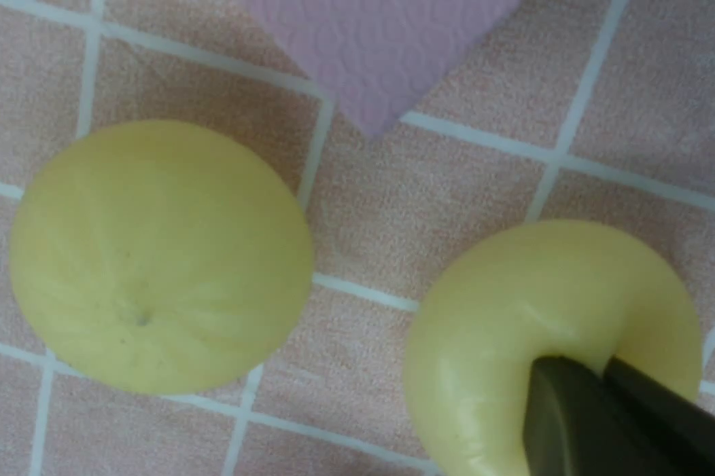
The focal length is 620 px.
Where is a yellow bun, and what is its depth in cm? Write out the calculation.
Location: (559, 289)
Edge pixels: (411, 415), (675, 273)
Span in pixels = √((675 - 411)² + (415 - 273)²) = 300 px
True span ≈ 5.6 cm
Depth = focal length · true span / span in pixels = 620 · 5.6 / 300 = 11.6 cm
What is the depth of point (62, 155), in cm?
10.9
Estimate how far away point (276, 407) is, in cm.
14.9
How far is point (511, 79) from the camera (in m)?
0.121
